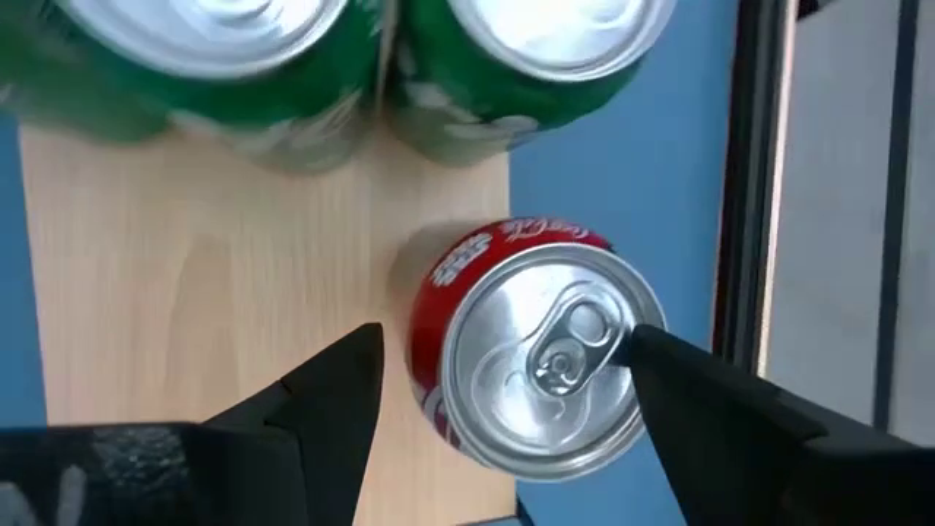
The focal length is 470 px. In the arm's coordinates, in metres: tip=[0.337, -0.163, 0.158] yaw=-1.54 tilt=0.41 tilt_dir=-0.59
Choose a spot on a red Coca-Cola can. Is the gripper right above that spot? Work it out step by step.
Red Coca-Cola can: at (533, 351)
Going straight down, the gripper lands at: (519, 345)
Offset right in the picture ≈ 0.002 m
Offset up in the picture ≈ -0.001 m
Picture right, in the arm's axes = (cos(yaw), sin(yaw)) = (cos(-1.54), sin(-1.54)) = (0.031, -1.000)
Picture up, in the arm's axes = (-sin(yaw), cos(yaw)) = (1.000, 0.031)
Move = offset right * picture right + offset up * picture up = 0.002 * (0.031, -1.000) + (-0.001) * (1.000, 0.031) = (-0.001, -0.002) m
Target = tip + move = (0.337, -0.163) + (-0.001, -0.002) = (0.336, -0.165) m
Distance to move = sqrt((-0.001)^2 + (-0.002)^2) = 0.002 m
Lined up (within 0.02 m)? 0.002 < 0.02, so yes
